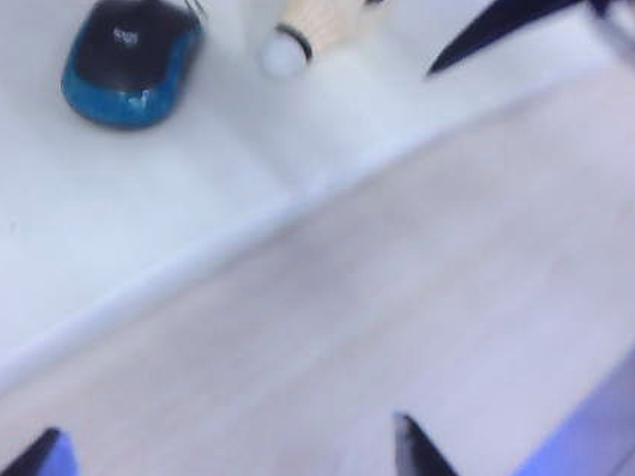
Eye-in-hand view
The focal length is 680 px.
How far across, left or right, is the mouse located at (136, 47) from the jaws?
Left by 7.1 centimeters.
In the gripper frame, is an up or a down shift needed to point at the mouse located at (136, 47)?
Down.
